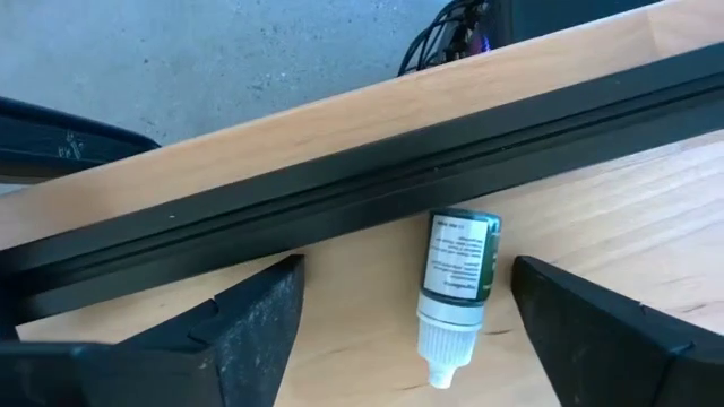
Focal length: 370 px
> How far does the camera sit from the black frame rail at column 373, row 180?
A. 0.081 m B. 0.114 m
A
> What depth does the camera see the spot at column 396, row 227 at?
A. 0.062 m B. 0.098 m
B
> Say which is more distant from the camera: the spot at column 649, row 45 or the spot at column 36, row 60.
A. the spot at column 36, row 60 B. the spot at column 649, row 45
A
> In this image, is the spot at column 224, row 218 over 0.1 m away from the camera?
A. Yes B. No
B
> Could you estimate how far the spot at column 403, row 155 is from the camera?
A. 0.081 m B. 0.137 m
A
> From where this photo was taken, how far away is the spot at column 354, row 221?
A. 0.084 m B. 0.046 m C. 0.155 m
A
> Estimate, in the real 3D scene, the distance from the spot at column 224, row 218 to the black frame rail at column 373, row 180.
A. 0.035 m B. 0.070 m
A
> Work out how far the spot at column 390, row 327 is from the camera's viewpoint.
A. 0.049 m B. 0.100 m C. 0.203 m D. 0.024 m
B
